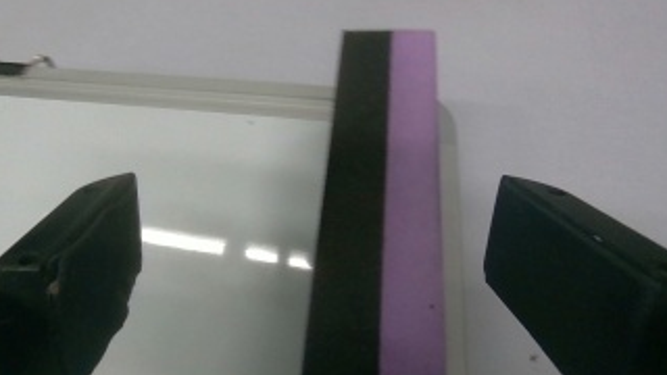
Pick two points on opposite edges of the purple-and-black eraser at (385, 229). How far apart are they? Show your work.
Actual span ≈ 2.8 cm
Opposite edges: (319, 229), (440, 229)
Apparent span = 440 - 319 = 121 px
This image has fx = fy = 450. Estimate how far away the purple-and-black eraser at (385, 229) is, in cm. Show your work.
Distance from the camera = focal length × actual span / apparent span = 450 × 2.8 / 121 = 10.4 cm
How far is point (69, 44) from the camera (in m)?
0.240
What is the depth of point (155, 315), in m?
0.151
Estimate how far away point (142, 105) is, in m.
0.198
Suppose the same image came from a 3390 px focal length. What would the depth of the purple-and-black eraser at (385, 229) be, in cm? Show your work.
Distance from the camera = focal length × actual span / apparent span = 3390 × 2.8 / 121 = 78.4 cm
